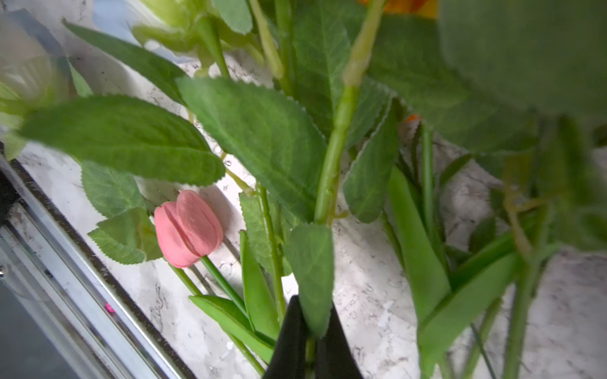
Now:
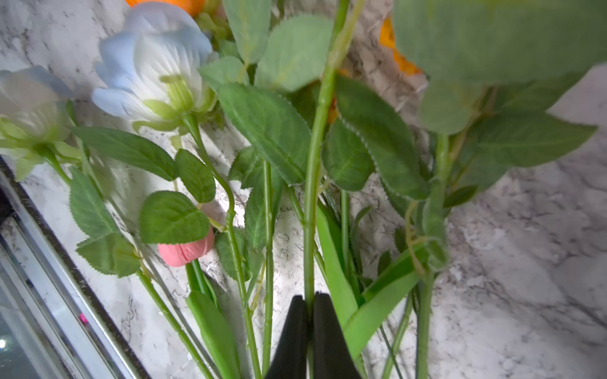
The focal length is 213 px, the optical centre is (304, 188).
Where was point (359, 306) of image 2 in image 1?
[452, 288]
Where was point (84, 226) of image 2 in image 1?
[100, 205]
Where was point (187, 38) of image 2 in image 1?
out of view
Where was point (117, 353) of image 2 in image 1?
[149, 343]
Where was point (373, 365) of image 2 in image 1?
[450, 353]
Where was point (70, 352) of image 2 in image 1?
[101, 342]
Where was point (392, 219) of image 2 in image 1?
[479, 176]
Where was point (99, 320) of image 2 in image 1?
[127, 310]
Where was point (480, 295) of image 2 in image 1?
[600, 268]
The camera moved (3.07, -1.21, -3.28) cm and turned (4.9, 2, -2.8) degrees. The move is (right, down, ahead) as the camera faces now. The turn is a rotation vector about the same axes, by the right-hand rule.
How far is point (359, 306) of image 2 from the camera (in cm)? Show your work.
Same point in image 1: (452, 288)
Lens distortion: small, but non-square pixels can throw off triangulation
Estimated depth ≈ 13.3 cm
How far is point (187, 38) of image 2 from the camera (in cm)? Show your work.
Same point in image 1: out of view, so can't triangulate
Estimated depth ≈ 12.6 cm
